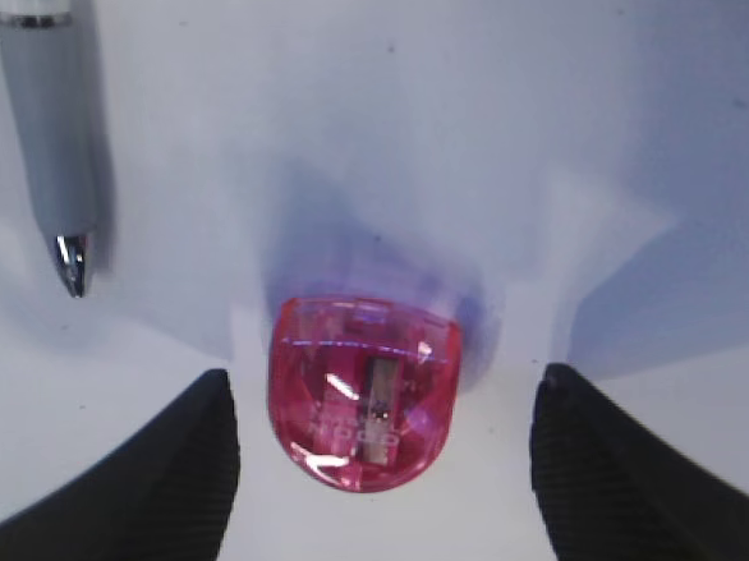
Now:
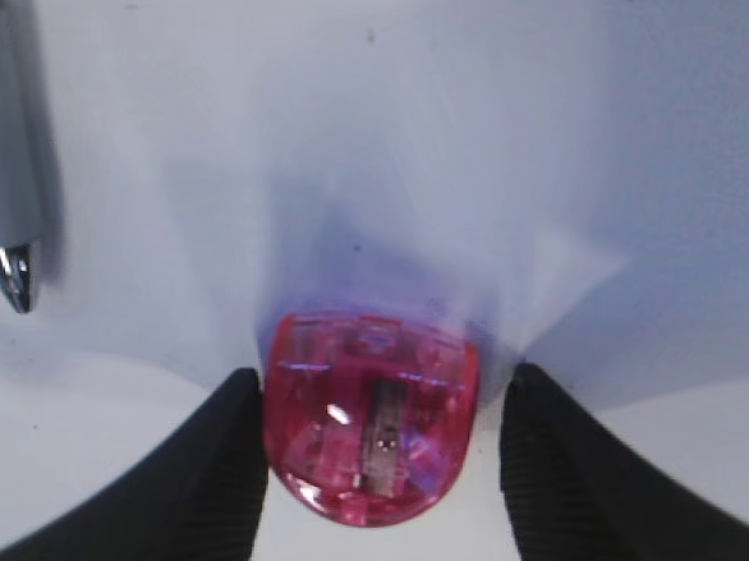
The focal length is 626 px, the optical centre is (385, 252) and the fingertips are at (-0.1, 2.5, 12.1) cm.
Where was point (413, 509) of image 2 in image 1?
[404, 475]
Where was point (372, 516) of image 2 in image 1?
[367, 483]
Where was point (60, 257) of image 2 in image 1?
[111, 245]
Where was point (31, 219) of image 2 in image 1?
[87, 209]
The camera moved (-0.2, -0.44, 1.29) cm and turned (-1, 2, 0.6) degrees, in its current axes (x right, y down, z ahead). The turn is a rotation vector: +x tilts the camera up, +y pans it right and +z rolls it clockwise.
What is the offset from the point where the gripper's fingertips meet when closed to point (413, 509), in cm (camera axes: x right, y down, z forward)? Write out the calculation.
Same point in image 1: (404, 475)
Lens distortion: small
Without the rotation = (404, 475) rotated by (1, -2, -0.6) degrees = (384, 463)
Parallax in y = 463 - 509 = -46 px
Pixels from centre = 463 - 252 = 211 px
Depth = (focal length * move down - pixels from centre * move ahead) / parallax = (626 * (-0.44) - 211 * 1.29) / (-46) = (-275.44 - 272.19) / (-46) = -547.63 / (-46) = 11.9 cm
Right of the camera = (x - centre x) * depth / focal length = (413 - 385) * 11.9 / 626 = 0.5 cm
Down from the camera = (y - centre y) * depth / focal length = (509 - 252) * 11.9 / 626 = 4.9 cm
Offset = (right, down, depth) - fingertips = (0.5, 4.9, 11.9) - (-0.1, 2.5, 12.1) = (0.6, 2.4, -0.2) cm
Would the fingertips close on that exact spot? no
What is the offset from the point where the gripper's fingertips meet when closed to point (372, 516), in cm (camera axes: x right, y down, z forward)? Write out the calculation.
Same point in image 1: (367, 483)
Lens distortion: small
Without the rotation = (367, 483) rotated by (1, -2, -0.6) degrees = (348, 471)
Parallax in y = 471 - 516 = -45 px
Pixels from centre = 471 - 252 = 219 px
Depth = (focal length * move down - pixels from centre * move ahead) / parallax = (626 * (-0.44) - 219 * 1.29) / (-45) = (-275.44 - 282.51) / (-45) = -557.95 / (-45) = 12.4 cm
Right of the camera = (x - centre x) * depth / focal length = (372 - 385) * 12.4 / 626 = -0.3 cm
Down from the camera = (y - centre y) * depth / focal length = (516 - 252) * 12.4 / 626 = 5.2 cm
Offset = (right, down, depth) - fingertips = (-0.3, 5.2, 12.4) - (-0.1, 2.5, 12.1) = (-0.2, 2.7, 0.3) cm
Would the fingertips close on that exact spot? no
